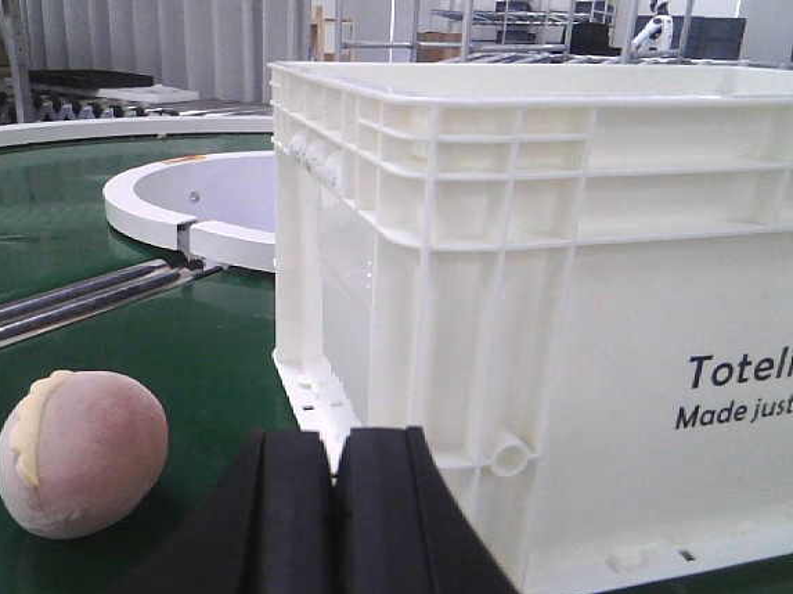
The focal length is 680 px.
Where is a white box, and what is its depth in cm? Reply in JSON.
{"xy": [558, 346], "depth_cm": 25.7}
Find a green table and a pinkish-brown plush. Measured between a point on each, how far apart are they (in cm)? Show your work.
Green table: at (183, 362), depth ≈ 53.2 cm
Pinkish-brown plush: at (82, 453), depth ≈ 31.6 cm
Offset across the image ≈ 2.3 cm
Depth offset = 53.2 - 31.6 = 21.6 cm
Straight-line distance = √(offset across the image² + depth offset²) = √(2.3² + 21.6²) = 21.7 cm
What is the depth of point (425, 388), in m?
0.27
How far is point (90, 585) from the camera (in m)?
0.32
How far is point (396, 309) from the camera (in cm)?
26.6
